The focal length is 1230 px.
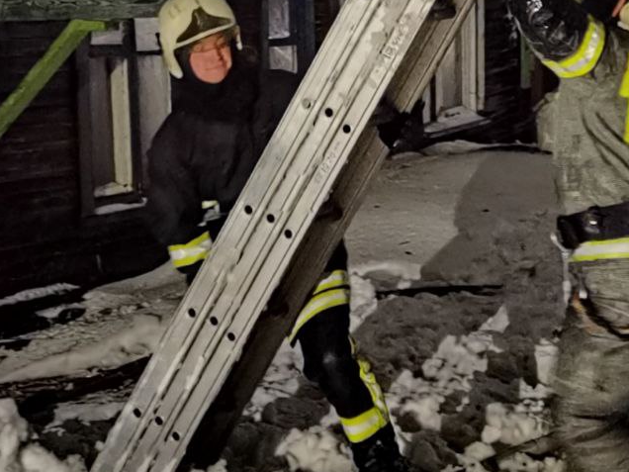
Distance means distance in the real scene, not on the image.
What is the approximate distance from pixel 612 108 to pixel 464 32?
352 inches

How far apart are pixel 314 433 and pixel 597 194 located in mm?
1839

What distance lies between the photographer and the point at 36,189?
806 cm

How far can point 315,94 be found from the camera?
147 inches

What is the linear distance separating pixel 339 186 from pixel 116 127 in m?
4.98

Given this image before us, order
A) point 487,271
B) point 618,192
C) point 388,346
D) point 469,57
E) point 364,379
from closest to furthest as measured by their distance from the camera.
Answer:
point 618,192 → point 364,379 → point 388,346 → point 487,271 → point 469,57

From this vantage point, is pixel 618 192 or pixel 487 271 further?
pixel 487 271

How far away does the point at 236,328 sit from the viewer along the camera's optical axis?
396 cm

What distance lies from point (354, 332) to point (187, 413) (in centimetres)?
262

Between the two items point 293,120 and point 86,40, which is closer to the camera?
point 293,120

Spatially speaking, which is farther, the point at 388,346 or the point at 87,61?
the point at 87,61

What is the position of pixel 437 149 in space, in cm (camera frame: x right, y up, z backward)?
(116, 81, -1155)

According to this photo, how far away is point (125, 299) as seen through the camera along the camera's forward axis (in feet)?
26.6

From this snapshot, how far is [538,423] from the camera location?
508 centimetres

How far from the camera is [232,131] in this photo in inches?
175

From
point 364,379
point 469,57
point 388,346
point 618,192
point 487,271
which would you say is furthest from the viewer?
point 469,57

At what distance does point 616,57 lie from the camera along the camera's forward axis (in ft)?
11.3

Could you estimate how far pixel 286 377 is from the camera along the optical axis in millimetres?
5852

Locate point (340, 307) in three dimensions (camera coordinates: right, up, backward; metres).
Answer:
(0.09, -0.25, -4.35)

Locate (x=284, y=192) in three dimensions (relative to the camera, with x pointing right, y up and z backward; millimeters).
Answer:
(-93, 135, -3818)

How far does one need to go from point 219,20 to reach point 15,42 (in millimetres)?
3741

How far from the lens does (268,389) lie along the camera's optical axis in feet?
18.7

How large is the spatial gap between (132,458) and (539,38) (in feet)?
6.37
